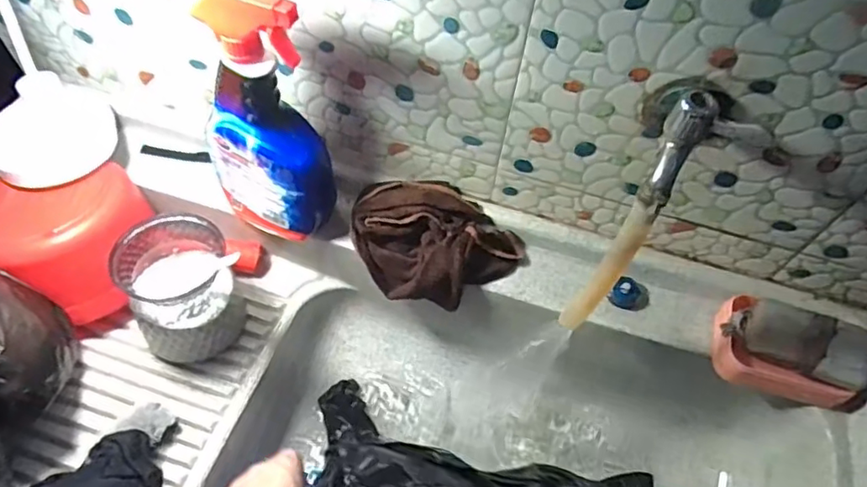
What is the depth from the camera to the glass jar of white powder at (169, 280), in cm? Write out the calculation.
Opposite edges: (178, 213), (178, 364)
Actual span parallel to the image plane ≈ 15.6 cm
Span in the image = 364 - 213 = 151 px
Focal length ≈ 590 px
Distance = focal length × actual span / span in the image = 590 × 15.6 / 151 = 61.0 cm
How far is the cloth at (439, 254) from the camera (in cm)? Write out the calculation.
Opposite edges: (354, 245), (526, 245)
Actual span parallel to the image plane ≈ 18.7 cm
Span in the image = 526 - 354 = 172 px
Distance = focal length × actual span / span in the image = 590 × 18.7 / 172 = 64.1 cm
